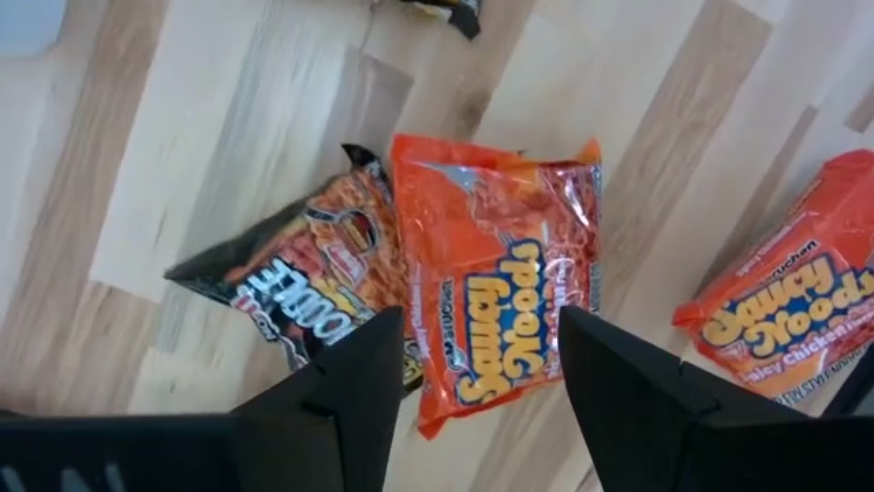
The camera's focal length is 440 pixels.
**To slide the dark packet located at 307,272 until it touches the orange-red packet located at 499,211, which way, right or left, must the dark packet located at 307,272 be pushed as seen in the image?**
right

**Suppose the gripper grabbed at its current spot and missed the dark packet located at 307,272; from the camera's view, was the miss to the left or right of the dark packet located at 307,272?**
right

